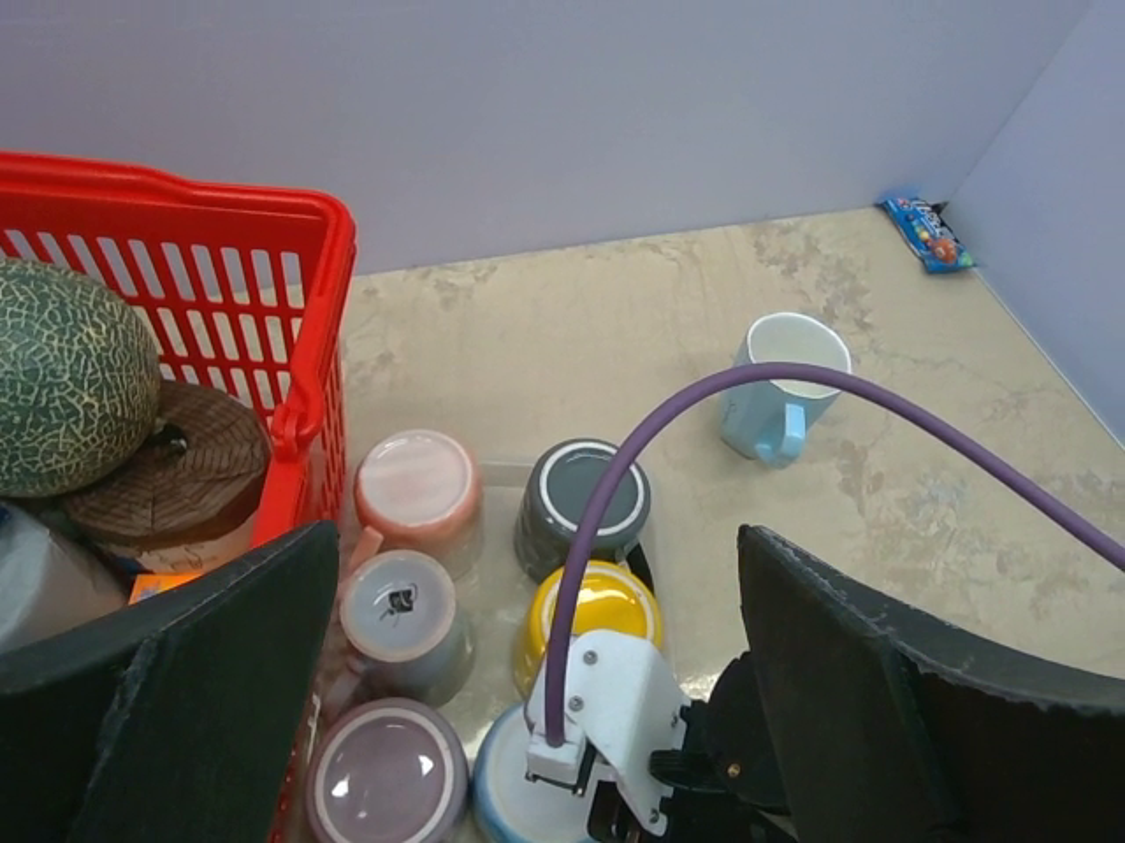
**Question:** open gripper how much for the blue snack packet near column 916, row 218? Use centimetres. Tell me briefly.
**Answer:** Somewhere near 4.9 centimeters.

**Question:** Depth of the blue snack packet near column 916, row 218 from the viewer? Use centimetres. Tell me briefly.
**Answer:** Roughly 78.2 centimeters.

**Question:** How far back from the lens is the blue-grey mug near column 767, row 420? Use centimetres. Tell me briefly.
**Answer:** 53.1 centimeters from the camera.

